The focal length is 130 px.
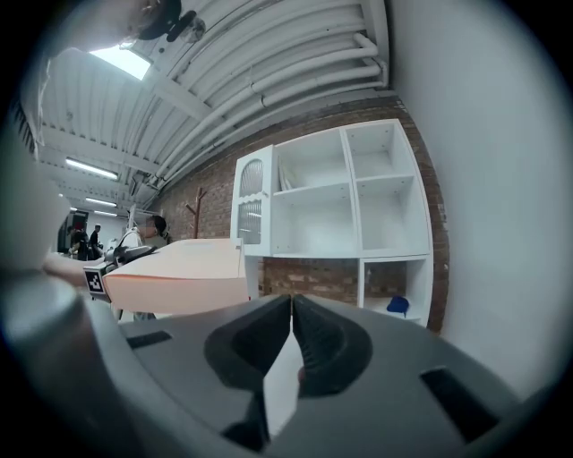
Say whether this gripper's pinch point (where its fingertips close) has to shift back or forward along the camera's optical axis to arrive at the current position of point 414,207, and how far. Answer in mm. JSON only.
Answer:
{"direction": "forward", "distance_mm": 371}

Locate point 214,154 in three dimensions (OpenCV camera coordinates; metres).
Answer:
(-1.075, -1.036, 1.650)

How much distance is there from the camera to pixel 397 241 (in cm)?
62.3

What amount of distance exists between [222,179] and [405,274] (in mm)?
1881

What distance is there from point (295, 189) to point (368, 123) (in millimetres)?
515

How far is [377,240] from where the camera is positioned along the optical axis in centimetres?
67.5

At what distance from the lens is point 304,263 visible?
0.908m

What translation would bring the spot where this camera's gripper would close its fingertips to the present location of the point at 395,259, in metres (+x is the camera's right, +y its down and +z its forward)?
(0.409, 0.073, 0.326)

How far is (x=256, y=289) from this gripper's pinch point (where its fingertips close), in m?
0.974

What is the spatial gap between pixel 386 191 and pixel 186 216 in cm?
235.3

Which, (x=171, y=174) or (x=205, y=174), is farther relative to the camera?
(x=171, y=174)

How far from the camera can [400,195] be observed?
606 mm

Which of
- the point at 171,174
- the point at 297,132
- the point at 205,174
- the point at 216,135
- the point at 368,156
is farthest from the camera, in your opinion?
the point at 171,174

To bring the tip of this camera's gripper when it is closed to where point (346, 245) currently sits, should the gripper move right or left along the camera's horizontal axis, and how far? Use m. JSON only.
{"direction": "right", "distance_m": 0.335}

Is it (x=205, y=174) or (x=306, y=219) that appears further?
(x=205, y=174)

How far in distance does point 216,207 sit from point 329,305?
1619 mm

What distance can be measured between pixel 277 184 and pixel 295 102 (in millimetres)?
896

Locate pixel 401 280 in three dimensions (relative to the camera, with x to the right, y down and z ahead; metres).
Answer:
(0.662, 0.319, 0.636)

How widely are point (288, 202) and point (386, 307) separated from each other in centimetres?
76.1

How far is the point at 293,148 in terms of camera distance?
29.79 inches

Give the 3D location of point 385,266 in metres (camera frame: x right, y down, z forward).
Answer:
(0.569, 0.235, 0.692)

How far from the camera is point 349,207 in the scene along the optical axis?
758 mm

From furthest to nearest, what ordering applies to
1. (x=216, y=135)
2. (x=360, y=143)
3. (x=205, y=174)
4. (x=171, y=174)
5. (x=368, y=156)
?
(x=171, y=174) → (x=205, y=174) → (x=216, y=135) → (x=368, y=156) → (x=360, y=143)

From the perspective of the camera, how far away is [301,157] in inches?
33.37

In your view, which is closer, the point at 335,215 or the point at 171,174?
the point at 335,215

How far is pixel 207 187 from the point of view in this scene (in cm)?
158.1

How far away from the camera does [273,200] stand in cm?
70.8
